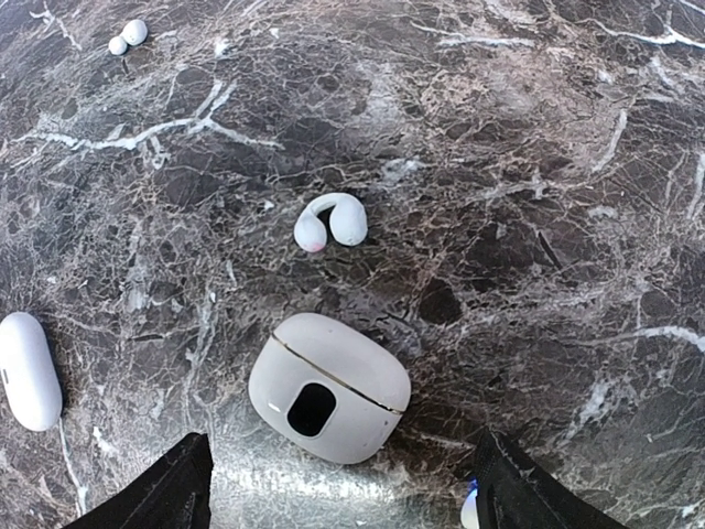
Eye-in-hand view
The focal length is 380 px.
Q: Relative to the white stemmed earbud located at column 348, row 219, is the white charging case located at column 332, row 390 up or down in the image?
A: down
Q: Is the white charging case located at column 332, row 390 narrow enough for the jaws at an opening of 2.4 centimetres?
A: no
